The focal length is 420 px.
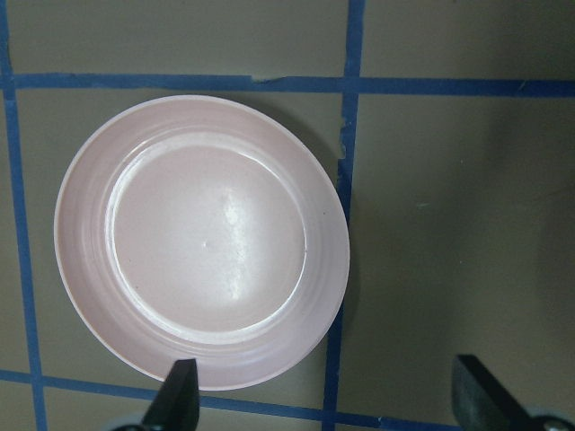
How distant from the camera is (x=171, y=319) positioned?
0.312 m

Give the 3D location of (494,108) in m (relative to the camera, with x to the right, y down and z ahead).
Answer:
(0.125, -0.067, 0.254)

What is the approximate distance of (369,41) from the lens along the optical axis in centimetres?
25.7

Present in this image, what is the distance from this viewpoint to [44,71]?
0.291m

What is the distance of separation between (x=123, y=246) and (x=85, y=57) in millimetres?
134

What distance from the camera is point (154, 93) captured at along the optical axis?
284mm

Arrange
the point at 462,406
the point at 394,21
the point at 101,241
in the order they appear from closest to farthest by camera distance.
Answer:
the point at 462,406 < the point at 394,21 < the point at 101,241

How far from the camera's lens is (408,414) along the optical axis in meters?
0.305

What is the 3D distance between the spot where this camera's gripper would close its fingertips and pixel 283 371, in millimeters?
133

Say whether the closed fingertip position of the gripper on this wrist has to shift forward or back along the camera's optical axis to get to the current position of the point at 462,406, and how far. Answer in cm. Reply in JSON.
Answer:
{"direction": "back", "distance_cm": 2.2}

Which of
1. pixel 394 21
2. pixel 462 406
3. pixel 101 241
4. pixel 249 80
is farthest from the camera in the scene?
pixel 101 241

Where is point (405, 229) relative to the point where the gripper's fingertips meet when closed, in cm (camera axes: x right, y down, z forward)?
(6.5, -4.9, 11.7)

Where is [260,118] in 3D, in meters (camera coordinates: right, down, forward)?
(-0.018, -0.060, 0.253)

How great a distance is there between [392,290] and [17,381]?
0.321 m

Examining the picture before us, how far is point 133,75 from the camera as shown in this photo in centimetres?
28.3

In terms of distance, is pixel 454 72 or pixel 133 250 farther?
pixel 133 250

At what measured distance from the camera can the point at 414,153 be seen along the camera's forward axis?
266 mm

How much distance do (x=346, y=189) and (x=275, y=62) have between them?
9.4 centimetres

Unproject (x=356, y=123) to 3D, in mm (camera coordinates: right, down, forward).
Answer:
(43, -60, 268)

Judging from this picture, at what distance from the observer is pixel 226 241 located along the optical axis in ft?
0.967

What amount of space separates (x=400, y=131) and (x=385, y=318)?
129 millimetres

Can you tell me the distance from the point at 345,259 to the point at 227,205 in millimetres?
89

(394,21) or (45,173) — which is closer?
(394,21)

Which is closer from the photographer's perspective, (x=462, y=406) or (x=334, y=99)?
(x=462, y=406)

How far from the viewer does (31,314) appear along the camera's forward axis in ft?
1.102

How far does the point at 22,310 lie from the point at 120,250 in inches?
4.29

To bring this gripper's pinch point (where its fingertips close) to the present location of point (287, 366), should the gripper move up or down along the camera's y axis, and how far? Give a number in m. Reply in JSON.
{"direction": "down", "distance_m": 0.044}
